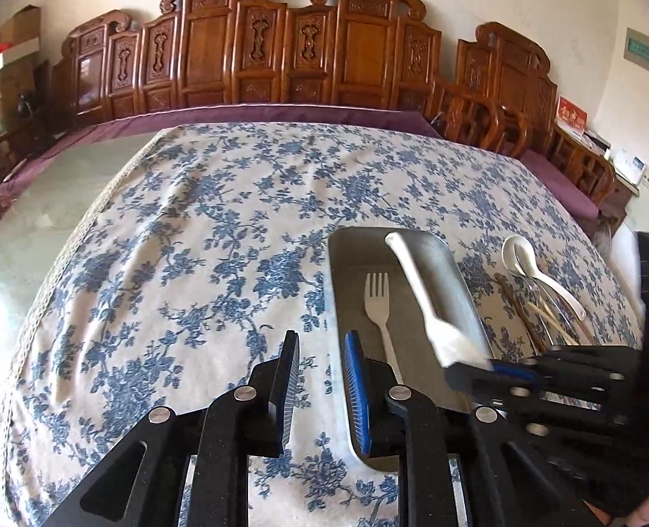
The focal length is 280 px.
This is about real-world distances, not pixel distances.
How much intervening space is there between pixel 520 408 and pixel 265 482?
0.17 metres

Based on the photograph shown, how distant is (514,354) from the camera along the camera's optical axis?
0.24m

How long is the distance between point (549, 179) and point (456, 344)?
46.56 inches

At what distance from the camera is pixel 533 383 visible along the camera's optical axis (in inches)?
4.52

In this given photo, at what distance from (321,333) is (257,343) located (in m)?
0.06

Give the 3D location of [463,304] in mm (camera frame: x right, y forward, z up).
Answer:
(124, 231, -36)

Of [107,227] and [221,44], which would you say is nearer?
[107,227]

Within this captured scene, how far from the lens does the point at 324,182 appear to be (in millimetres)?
423

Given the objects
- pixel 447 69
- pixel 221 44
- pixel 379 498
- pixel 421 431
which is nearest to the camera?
pixel 421 431

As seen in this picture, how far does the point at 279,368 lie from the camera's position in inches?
3.79

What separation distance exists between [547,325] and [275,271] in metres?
0.34

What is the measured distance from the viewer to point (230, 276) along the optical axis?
28.3 centimetres

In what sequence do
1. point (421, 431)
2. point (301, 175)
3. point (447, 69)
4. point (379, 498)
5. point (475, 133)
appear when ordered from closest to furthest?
point (421, 431)
point (379, 498)
point (301, 175)
point (475, 133)
point (447, 69)

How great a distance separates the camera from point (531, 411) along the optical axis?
9.2 centimetres

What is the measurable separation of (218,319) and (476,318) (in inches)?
8.94

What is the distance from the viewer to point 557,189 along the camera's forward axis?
0.82 metres

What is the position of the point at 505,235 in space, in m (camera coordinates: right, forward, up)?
(0.290, 0.388, 0.046)

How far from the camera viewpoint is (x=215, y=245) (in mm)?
311

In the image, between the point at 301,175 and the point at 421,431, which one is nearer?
the point at 421,431

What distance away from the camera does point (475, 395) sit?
12.7 cm

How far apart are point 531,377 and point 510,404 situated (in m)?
0.03

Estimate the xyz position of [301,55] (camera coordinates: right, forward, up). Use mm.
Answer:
(-97, 992, 907)
